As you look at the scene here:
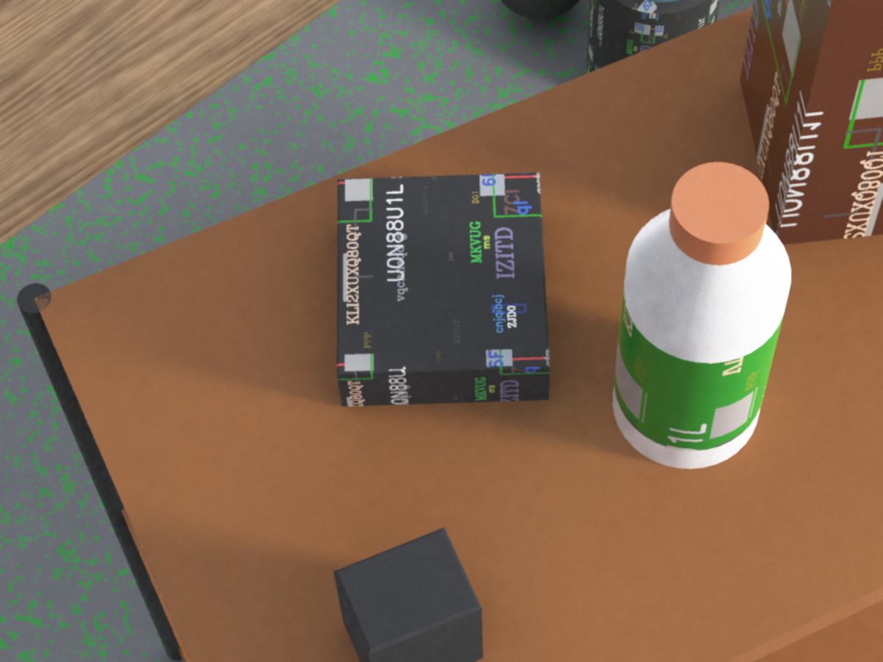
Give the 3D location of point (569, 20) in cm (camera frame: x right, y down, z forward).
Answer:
(8.4, -20.3, 131.3)

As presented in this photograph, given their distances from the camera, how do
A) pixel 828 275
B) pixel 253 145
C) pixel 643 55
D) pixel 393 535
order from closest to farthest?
pixel 393 535
pixel 828 275
pixel 643 55
pixel 253 145

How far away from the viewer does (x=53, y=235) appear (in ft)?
4.078

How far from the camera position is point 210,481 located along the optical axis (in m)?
0.730

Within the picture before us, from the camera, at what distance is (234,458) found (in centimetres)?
73.4

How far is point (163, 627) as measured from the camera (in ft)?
3.481

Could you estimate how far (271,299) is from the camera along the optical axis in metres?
0.767

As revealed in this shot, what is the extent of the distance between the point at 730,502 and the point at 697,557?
2.5 cm

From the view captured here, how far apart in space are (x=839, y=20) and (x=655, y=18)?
0.538 metres

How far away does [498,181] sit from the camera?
2.486ft

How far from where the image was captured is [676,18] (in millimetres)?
1183

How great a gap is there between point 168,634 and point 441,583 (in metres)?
0.447

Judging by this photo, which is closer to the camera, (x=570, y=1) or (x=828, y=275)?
(x=828, y=275)

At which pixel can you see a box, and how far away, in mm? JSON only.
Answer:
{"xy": [441, 290], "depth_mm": 735}

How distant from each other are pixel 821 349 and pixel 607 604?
13.1cm

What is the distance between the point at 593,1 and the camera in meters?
1.216

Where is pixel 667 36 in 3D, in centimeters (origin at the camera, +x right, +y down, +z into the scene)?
(13.5, -17.6, 119.7)

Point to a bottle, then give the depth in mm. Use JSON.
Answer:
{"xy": [700, 320], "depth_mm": 640}

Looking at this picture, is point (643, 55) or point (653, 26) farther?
point (653, 26)
